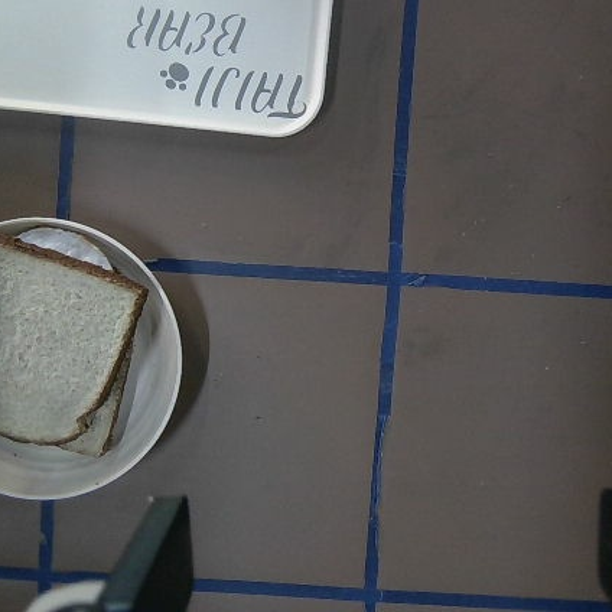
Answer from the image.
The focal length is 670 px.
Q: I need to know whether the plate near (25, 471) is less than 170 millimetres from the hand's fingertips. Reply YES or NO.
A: NO.
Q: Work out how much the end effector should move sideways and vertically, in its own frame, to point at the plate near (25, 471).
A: 243 millimetres left and 128 millimetres down.
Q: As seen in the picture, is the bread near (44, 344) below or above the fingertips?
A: Above.
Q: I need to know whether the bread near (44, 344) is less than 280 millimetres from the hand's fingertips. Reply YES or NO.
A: NO.
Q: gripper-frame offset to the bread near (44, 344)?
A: 213 millimetres left, 28 millimetres down and 292 millimetres forward.
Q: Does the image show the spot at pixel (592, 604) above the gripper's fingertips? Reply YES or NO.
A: NO.
